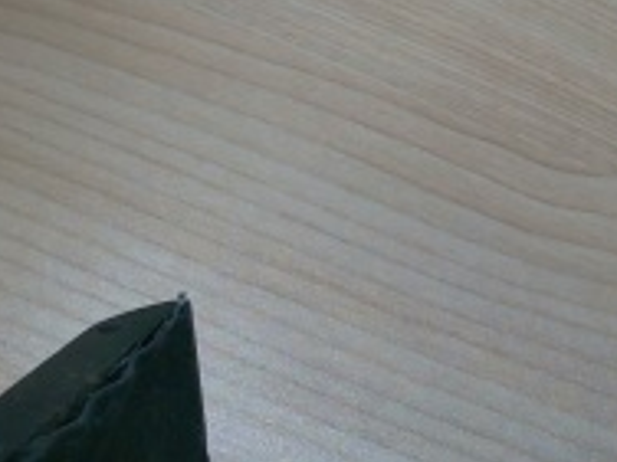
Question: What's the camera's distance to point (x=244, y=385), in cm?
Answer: approximately 14.0 cm

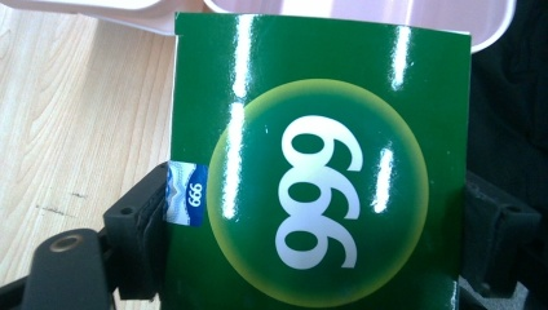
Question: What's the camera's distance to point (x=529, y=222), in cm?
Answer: approximately 6.2 cm

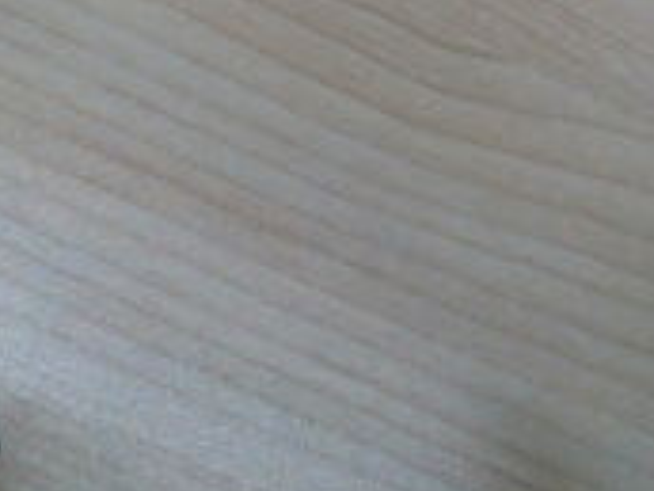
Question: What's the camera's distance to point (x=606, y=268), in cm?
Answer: approximately 14.5 cm

